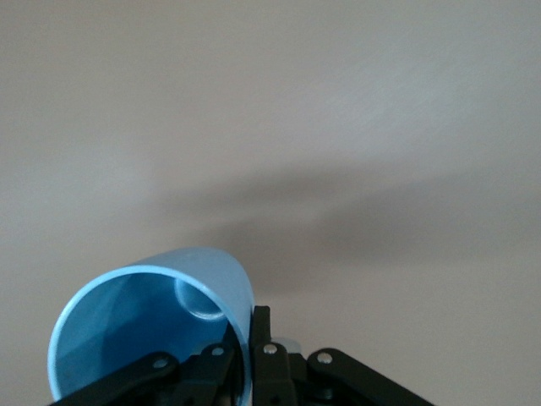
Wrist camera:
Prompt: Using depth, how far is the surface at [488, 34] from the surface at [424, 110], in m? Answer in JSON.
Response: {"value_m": 0.073}

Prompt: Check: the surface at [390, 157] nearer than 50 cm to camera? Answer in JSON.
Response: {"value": true}

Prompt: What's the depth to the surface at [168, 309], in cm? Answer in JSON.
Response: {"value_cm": 20.8}

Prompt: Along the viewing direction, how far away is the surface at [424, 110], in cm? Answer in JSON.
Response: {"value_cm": 28.1}

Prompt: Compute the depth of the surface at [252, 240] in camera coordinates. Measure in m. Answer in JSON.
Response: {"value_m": 0.333}

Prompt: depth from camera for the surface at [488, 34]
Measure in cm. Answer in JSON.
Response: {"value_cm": 26.1}

